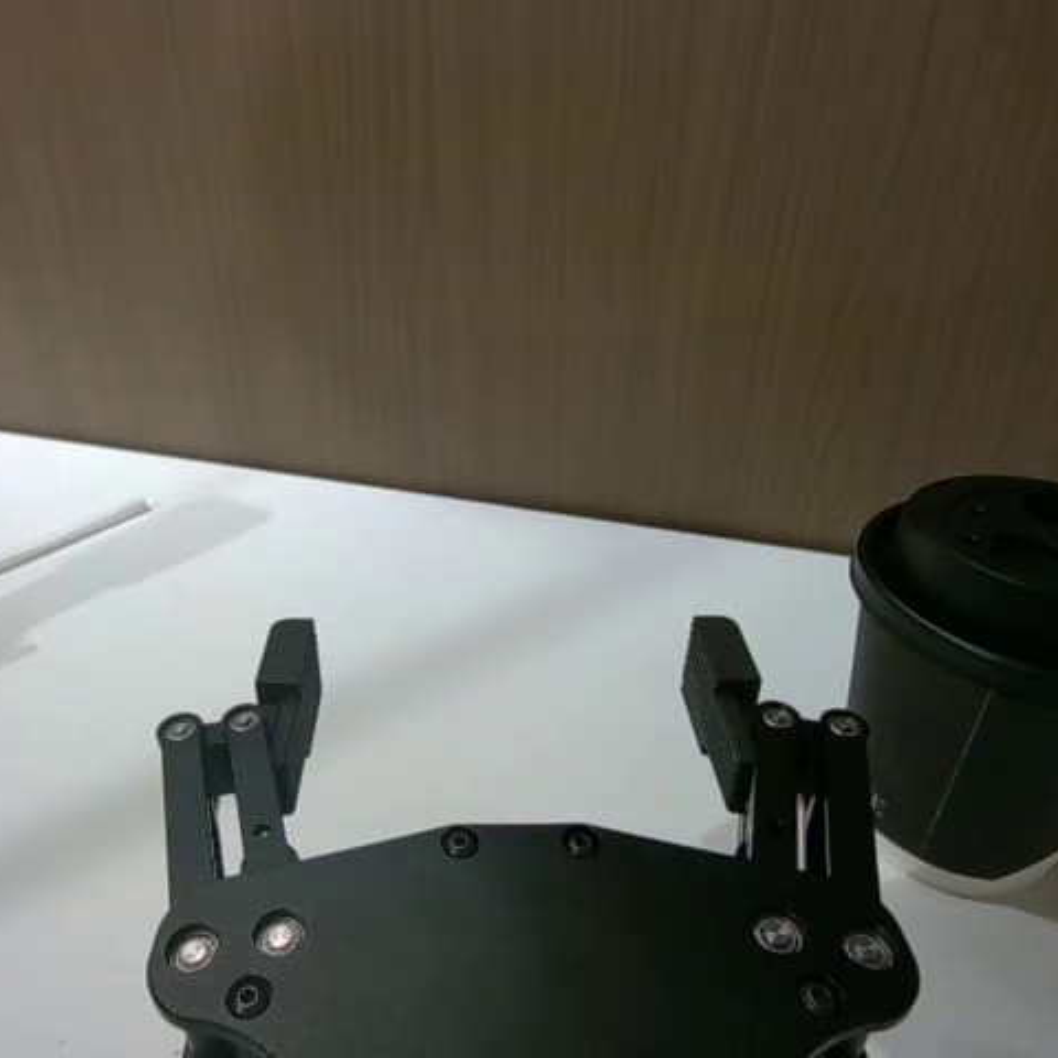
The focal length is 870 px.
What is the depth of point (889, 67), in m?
0.312
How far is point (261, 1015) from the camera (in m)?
0.103
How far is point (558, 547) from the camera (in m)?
0.430
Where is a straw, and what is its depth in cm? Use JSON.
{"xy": [38, 549], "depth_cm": 43.0}
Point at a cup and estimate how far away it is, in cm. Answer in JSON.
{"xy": [1006, 684], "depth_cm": 20.2}
